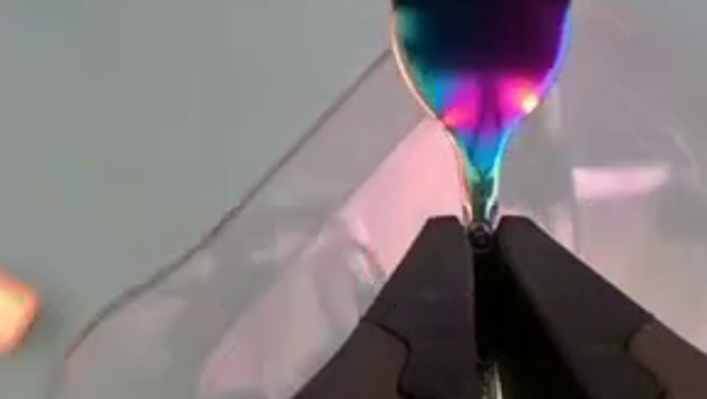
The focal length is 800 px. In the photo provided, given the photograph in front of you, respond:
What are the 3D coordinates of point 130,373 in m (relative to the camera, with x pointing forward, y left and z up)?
(0.289, 0.078, -0.060)

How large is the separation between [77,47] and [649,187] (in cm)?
23.2

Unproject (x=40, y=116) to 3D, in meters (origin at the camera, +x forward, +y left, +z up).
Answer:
(0.310, 0.119, 0.032)

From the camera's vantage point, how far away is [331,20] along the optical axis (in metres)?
0.321

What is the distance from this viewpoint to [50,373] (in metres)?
0.289

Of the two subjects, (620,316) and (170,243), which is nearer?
(620,316)

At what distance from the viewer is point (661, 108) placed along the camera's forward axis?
314 mm

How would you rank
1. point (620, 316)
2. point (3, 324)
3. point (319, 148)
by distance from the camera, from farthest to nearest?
point (319, 148), point (3, 324), point (620, 316)

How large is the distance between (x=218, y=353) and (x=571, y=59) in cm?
17.9

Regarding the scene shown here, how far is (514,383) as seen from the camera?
89mm

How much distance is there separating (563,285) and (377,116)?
0.233m

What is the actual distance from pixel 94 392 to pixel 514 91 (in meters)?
0.229

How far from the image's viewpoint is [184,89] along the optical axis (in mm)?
313

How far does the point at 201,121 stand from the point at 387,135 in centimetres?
7.2

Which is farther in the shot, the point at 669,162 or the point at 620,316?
the point at 669,162

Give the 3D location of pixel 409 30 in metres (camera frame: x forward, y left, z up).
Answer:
(0.106, -0.008, 0.023)

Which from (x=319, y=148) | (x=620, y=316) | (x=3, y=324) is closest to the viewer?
(x=620, y=316)

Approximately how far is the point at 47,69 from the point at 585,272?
276 millimetres

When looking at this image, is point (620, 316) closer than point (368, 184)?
Yes

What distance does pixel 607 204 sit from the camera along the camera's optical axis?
0.305 meters

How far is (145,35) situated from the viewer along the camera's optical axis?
318 millimetres

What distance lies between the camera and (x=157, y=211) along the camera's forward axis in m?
0.303

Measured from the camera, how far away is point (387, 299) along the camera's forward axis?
8.1 cm
